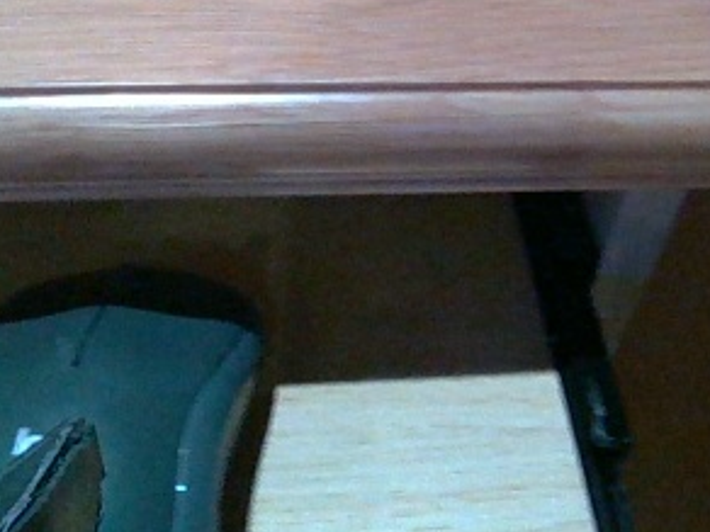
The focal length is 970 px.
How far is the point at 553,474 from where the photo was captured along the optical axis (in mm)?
207

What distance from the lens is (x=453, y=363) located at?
0.23 m

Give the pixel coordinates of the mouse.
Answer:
(115, 426)

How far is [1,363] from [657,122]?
12.7 cm

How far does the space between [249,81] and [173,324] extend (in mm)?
56

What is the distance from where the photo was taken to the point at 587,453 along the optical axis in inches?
8.26

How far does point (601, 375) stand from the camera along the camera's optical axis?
0.22 metres

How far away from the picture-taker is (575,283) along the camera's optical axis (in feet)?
0.78

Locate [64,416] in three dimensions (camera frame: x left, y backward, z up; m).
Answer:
(0.050, -0.170, -0.026)

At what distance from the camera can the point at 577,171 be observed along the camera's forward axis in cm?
17.1

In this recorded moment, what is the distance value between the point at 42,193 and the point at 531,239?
13.0cm

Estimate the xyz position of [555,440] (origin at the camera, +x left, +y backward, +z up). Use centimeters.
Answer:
(-4.4, -21.3, -3.9)

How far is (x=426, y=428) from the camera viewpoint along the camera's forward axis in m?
0.21

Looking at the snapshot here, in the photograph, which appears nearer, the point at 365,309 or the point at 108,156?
the point at 108,156

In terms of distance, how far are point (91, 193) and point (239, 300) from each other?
0.171 feet

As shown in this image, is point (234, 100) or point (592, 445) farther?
point (592, 445)

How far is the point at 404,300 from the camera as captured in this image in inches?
9.39
